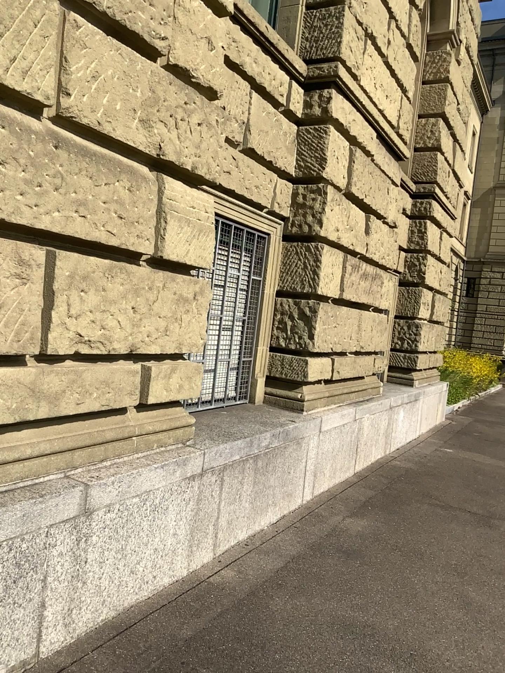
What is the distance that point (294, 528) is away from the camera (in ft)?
13.7

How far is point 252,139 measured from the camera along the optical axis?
4.29m

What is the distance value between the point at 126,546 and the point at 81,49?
90.8 inches

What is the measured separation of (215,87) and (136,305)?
4.80 feet

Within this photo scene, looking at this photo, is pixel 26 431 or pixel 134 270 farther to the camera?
pixel 134 270

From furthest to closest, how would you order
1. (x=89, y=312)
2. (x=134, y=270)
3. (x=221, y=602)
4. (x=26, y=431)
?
(x=221, y=602), (x=134, y=270), (x=89, y=312), (x=26, y=431)

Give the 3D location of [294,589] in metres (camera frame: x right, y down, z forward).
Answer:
(0.24, 1.48, 3.19)

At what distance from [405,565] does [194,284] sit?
92.5 inches

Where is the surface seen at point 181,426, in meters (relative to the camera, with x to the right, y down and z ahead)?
(-0.42, 0.58, 3.37)

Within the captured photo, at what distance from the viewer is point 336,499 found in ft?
16.2

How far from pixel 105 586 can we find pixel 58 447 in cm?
72

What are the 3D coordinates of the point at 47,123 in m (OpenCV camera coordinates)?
(-0.83, -0.83, 2.28)

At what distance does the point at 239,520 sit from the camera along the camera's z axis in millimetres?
3828

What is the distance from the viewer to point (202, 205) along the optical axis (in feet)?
10.7

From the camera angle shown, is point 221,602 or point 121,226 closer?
point 121,226

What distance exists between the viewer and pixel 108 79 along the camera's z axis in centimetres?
256

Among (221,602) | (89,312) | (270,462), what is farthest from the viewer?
(270,462)

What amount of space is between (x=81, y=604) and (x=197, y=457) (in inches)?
38.6

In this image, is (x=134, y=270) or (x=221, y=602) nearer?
(x=134, y=270)

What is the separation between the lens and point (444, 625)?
9.99ft

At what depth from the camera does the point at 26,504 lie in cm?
222

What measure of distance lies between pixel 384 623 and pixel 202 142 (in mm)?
2838

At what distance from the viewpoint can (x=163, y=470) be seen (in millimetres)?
2980
